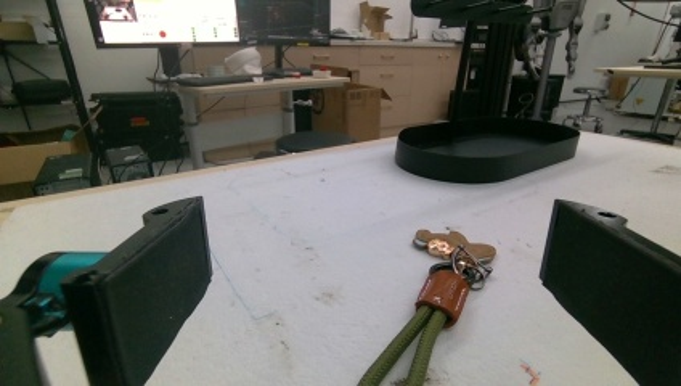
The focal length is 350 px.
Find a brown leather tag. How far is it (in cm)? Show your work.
Position in the image: (445, 288)
Endpoints: (423, 286), (463, 306)
Size in pixels = sqrt((463 - 423)**2 + (306 - 286)**2) = 45 px
Physical size ~ 2.3 cm
Depth = focal length * physical size / size in pixels = 350 * 2.3 / 45 = 17.9 cm
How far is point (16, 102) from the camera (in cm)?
227.6
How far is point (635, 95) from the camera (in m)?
3.648
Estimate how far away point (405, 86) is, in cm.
311.2
